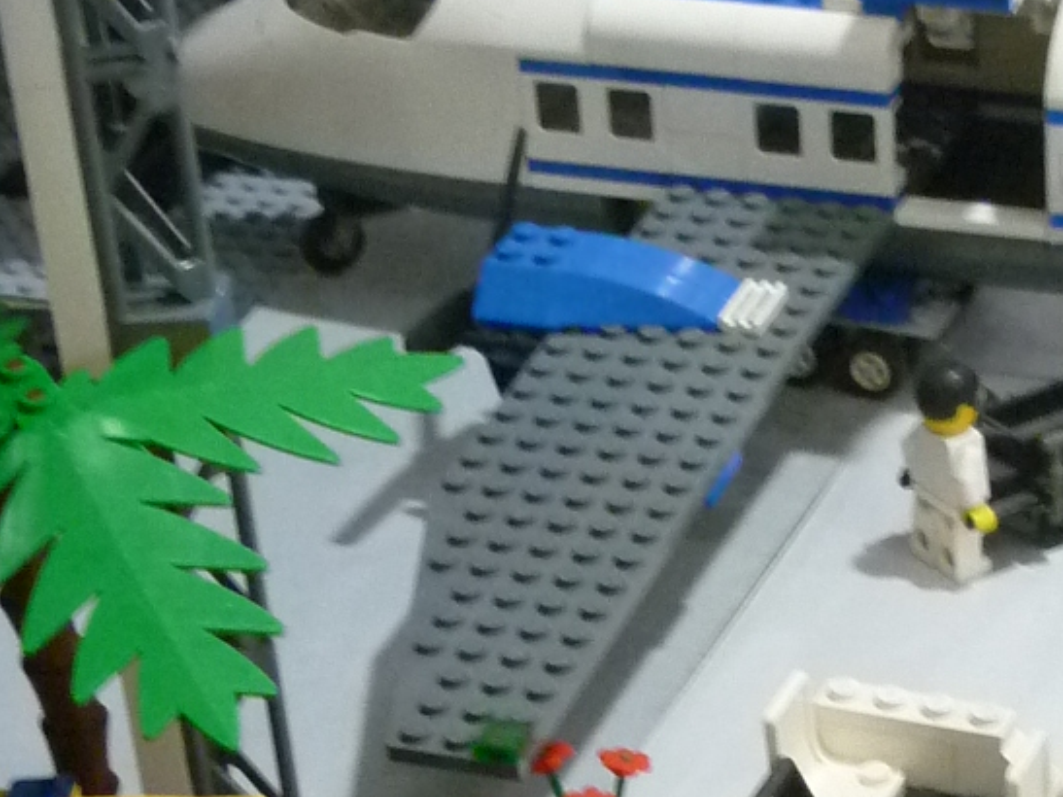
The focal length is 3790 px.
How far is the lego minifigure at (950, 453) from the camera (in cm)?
73.7
